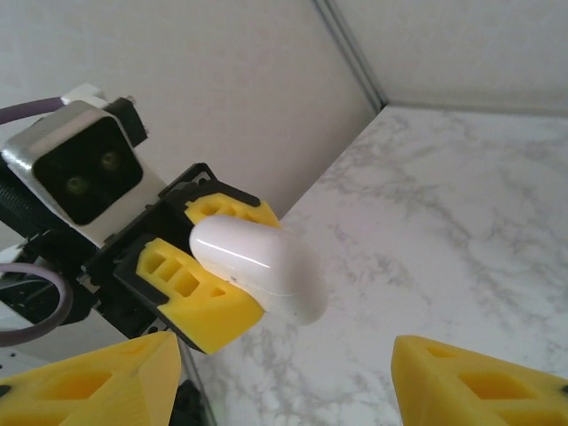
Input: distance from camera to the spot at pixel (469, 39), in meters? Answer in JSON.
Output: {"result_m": 0.57}
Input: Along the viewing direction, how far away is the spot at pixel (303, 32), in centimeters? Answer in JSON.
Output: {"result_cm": 76}
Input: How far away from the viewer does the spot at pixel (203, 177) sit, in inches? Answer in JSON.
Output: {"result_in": 9}
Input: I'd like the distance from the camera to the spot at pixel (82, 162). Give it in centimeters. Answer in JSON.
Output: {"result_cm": 15}
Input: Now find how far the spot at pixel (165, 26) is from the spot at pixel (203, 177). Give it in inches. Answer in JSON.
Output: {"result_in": 22}
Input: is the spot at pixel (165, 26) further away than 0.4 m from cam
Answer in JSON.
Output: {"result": true}
